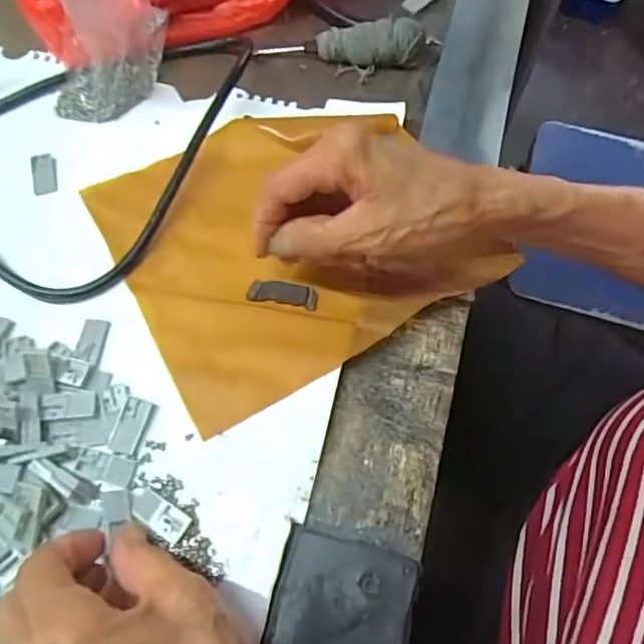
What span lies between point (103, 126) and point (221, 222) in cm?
11.7

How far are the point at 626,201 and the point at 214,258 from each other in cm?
22.2

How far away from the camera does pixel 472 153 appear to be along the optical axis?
366 millimetres

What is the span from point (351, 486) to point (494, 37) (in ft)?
1.11

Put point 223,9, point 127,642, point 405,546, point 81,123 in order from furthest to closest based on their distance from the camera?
point 223,9 > point 81,123 > point 405,546 > point 127,642

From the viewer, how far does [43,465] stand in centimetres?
26.8

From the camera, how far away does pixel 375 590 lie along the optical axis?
0.807 ft

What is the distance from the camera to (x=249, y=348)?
0.30 m

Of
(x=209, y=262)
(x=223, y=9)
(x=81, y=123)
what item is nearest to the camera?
(x=209, y=262)

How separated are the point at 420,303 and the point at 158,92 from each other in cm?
24.4

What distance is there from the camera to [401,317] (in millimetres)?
297

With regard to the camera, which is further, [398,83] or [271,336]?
[398,83]

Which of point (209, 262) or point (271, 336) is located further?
point (209, 262)

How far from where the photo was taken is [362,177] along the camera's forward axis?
253mm

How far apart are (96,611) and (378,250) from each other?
0.18 metres

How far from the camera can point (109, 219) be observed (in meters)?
0.34

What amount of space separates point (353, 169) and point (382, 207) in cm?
2.1

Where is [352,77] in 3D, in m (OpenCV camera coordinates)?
(0.022, -0.173, 0.403)

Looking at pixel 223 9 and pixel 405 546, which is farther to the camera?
pixel 223 9

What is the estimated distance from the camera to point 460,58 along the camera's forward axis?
407 millimetres

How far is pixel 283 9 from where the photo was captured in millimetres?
425

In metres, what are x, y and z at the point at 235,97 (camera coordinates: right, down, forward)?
(-0.060, -0.156, 0.394)

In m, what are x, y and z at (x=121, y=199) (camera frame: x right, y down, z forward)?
(-0.121, -0.075, 0.345)
